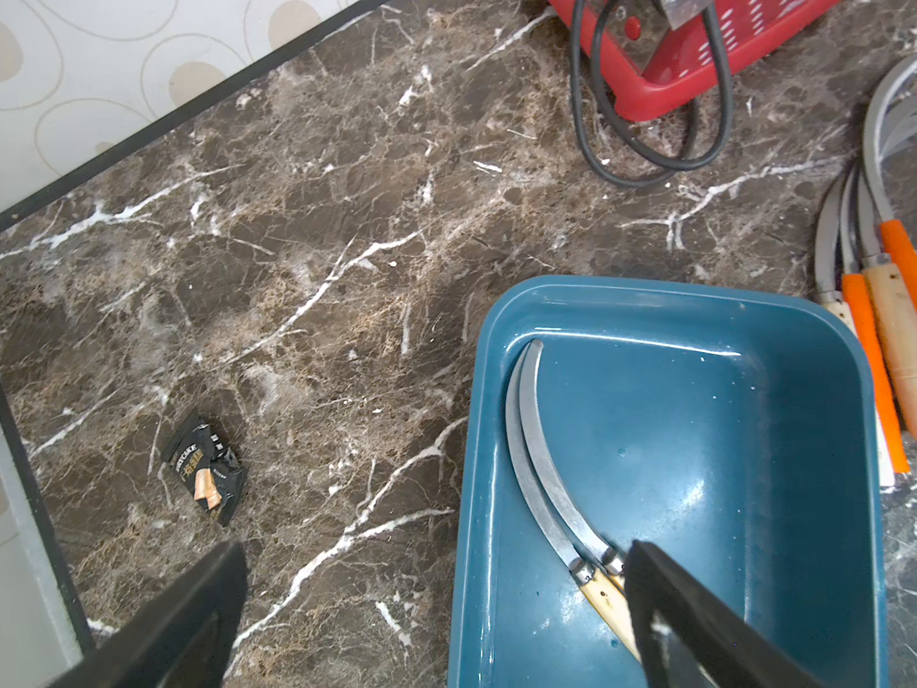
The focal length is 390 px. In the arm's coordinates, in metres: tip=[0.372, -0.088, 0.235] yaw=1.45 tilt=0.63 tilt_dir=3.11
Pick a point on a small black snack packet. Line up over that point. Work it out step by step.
Small black snack packet: pixel (202, 460)
Spot straight below the gripper: (455, 455)
Gap right in the image ≈ -0.199 m
Gap up in the image ≈ -0.001 m
Image right, in the arm's axes = (cos(yaw), sin(yaw)) = (cos(1.45), sin(1.45)) = (0.121, 0.993)
Image up, in the arm's axes = (-sin(yaw), cos(yaw)) = (-0.993, 0.121)
Move = gap right × image right + gap up × image up = -0.199 × (0.121, 0.993) + (-0.001) × (-0.993, 0.121) = (-0.023, -0.198) m
Goal = tip + move = (0.372, -0.088) + (-0.023, -0.198) = (0.349, -0.286) m
Distance to move = √((-0.023)² + (-0.198)²) = 0.199 m
Lined up before the move (within 0.02 m)? 0.199 ≥ 0.02, so no
